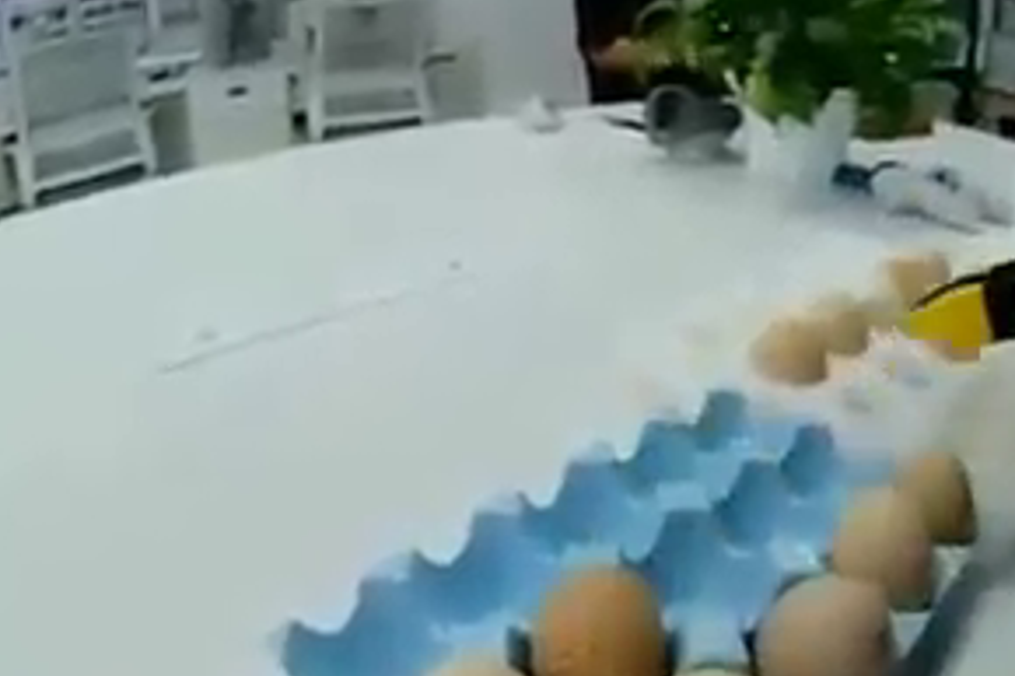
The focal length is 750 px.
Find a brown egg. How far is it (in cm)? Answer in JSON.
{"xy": [600, 639], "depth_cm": 19.5}
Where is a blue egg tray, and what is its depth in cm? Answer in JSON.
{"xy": [726, 499], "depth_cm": 28.0}
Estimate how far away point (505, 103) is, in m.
3.118
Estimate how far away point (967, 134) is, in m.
1.486
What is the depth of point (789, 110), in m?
0.760
